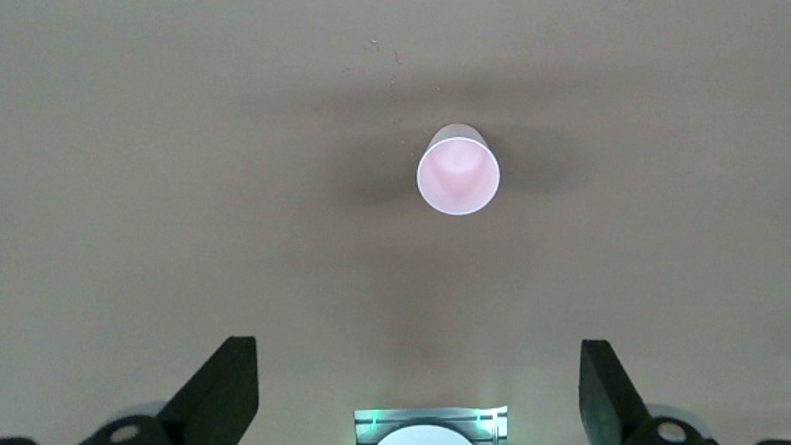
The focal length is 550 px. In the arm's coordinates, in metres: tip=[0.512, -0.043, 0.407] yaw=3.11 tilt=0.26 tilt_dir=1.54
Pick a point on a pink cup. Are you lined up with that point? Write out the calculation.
Pink cup: at (459, 167)
Spot straight below the gripper: (445, 65)
Offset right in the image ≈ 0.013 m
Offset up in the image ≈ -0.098 m
Image right, in the arm's axes = (cos(yaw), sin(yaw)) = (cos(3.11), sin(3.11)) = (-1.000, 0.032)
Image up, in the arm's axes = (-sin(yaw), cos(yaw)) = (-0.032, -1.000)
Move = offset right × image right + offset up × image up = 0.013 × (-1.000, 0.032) + (-0.098) × (-0.032, -1.000) = (-0.010, 0.098) m
New position = tip + move = (0.512, -0.043) + (-0.010, 0.098) = (0.502, 0.055) m
Distance to move = √((-0.010)² + 0.098²) = 0.099 m
Lined up (within 0.02 m)? 0.099 ≥ 0.02, so no
